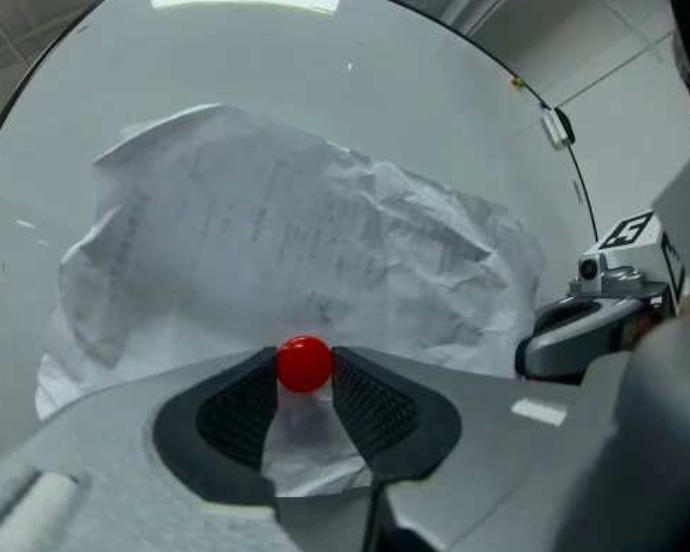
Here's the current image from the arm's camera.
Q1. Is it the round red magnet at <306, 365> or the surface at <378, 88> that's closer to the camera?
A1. The round red magnet at <306, 365>

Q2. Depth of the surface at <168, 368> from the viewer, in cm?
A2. Approx. 9.9 centimeters

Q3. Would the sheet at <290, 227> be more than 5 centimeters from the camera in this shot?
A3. Yes

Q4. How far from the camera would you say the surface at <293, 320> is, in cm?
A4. Approx. 11.4 centimeters

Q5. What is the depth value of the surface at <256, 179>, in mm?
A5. Approx. 101 millimeters

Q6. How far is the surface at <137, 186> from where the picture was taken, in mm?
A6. Approx. 74 millimeters

